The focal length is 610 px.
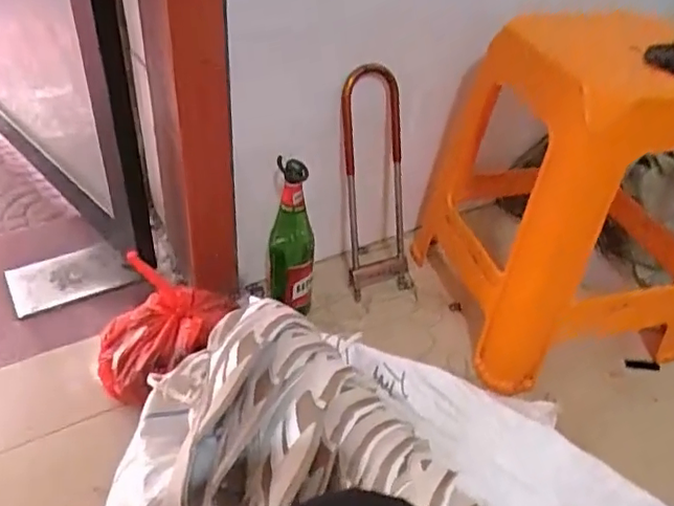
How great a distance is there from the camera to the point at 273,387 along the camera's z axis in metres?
0.619

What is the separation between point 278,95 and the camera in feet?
3.489

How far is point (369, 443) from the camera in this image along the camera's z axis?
593 mm

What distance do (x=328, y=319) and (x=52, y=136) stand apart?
910 mm

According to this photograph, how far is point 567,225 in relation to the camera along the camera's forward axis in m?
0.812

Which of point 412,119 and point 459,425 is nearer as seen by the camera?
point 459,425

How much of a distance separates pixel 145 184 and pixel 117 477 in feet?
1.723

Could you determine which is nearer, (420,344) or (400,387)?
(400,387)

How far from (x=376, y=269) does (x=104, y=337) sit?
0.454 m

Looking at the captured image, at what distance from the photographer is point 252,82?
0.977 m

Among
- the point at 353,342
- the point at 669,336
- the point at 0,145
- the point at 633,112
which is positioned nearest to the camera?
the point at 633,112

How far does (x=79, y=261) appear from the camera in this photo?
1.013 metres

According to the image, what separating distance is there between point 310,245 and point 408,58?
1.408ft

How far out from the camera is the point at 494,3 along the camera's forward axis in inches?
41.23

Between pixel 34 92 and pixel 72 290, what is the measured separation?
74.5cm

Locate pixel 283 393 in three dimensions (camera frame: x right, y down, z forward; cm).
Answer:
(-5.4, 14.2, 61.3)

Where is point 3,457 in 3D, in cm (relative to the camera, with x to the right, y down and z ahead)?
(-42.4, 26.0, 77.4)

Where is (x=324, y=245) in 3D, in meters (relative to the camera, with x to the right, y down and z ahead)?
(-0.022, -0.013, 1.094)

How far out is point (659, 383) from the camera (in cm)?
95.7

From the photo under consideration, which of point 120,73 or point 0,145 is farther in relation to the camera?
point 0,145

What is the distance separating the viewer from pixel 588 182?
0.768 metres

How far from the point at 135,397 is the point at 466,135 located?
2.127 feet

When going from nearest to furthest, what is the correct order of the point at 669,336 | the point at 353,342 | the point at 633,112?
the point at 633,112 → the point at 353,342 → the point at 669,336
